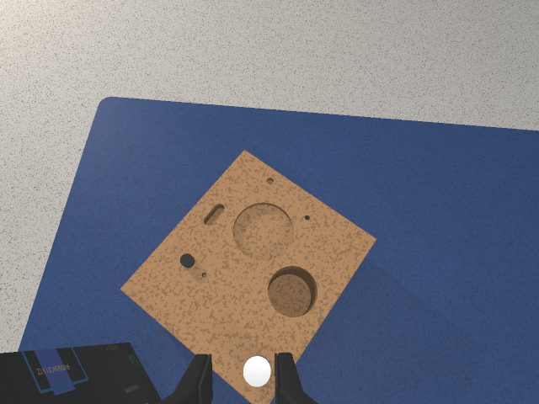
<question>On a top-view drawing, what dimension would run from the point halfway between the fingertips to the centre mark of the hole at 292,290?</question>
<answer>5 cm</answer>
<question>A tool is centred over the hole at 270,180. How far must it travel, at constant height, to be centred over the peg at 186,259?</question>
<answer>10 cm</answer>
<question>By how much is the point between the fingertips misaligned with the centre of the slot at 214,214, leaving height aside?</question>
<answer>11 cm</answer>
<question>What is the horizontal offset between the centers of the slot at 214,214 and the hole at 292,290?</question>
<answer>9 cm</answer>
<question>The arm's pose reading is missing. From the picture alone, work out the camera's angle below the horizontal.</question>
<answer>69°</answer>
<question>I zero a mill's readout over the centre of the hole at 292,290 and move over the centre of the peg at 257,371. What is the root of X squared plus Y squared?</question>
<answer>6 cm</answer>
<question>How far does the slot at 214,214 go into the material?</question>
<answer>1 cm</answer>
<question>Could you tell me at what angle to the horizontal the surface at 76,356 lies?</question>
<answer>90°</answer>
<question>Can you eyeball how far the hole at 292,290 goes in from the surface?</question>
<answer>4 cm</answer>
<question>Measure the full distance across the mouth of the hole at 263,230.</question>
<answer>5 cm</answer>
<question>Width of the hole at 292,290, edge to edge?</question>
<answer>4 cm</answer>
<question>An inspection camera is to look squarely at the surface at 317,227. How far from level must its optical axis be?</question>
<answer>90°</answer>
